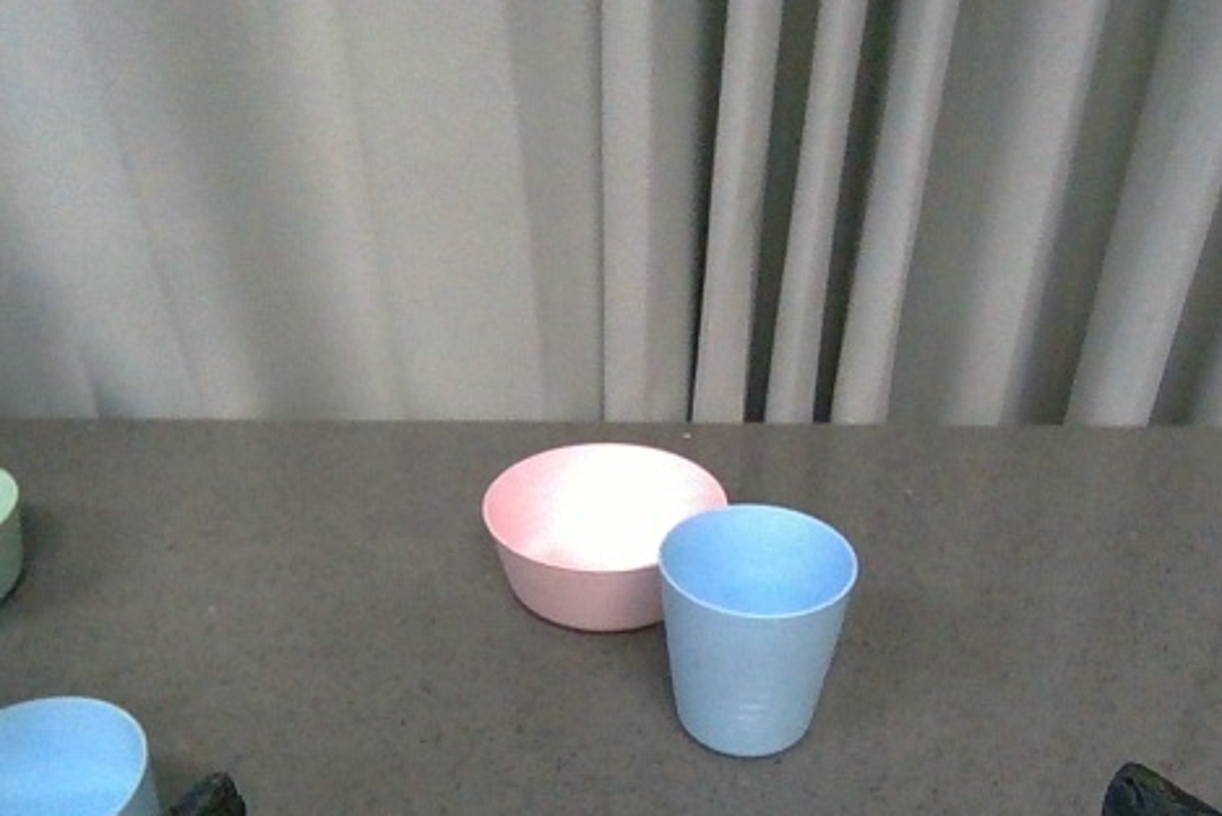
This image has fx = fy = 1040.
Estimate depth: the cup at (759, 577). Tell me briefly. -> Roughly 44.2 cm from the viewpoint.
Please tell me the depth of the pink bowl as seen from the camera. Tell me briefly. -> 56.1 cm, roughly.
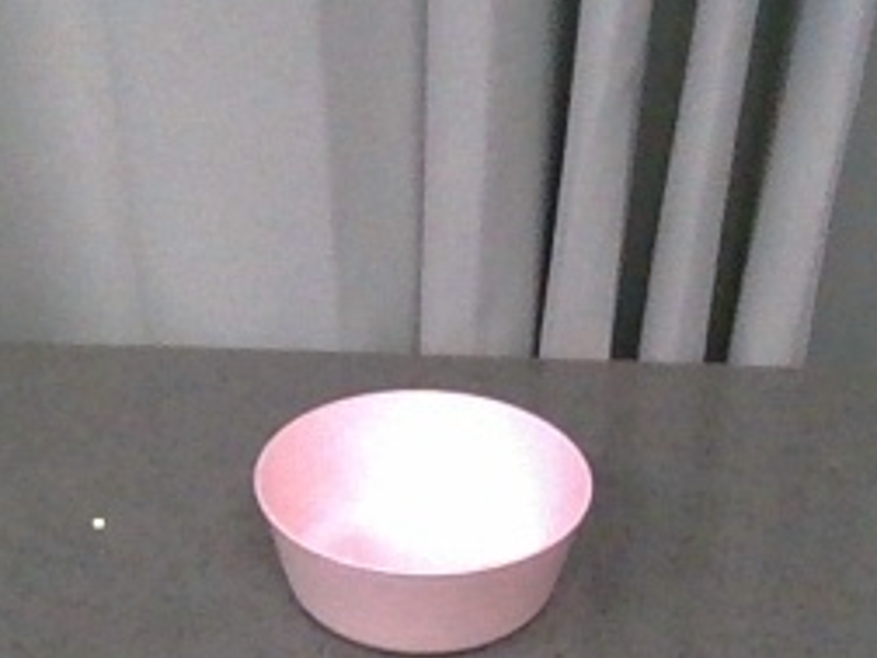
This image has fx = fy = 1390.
Estimate depth: the pink bowl. Tell me briefly. -> Roughly 54.2 cm from the viewpoint.
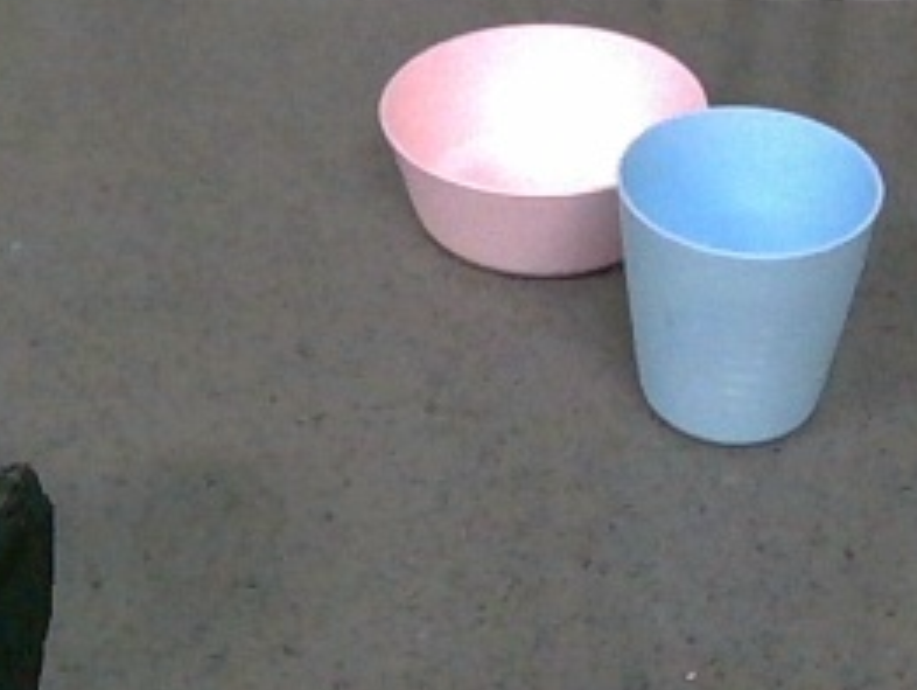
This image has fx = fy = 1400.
Estimate depth: the pink bowl. Tell me briefly. -> Roughly 56.2 cm from the viewpoint.
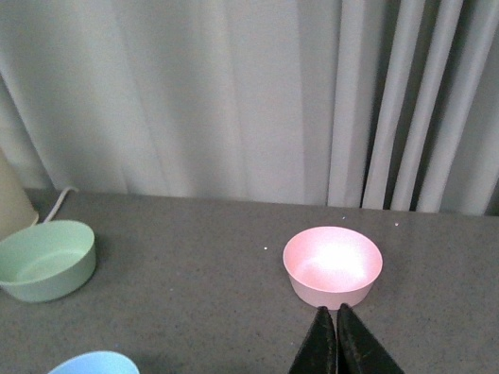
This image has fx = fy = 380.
Estimate depth: the pink bowl at (333, 263). Tell me briefly. -> Roughly 50.3 cm from the viewpoint.
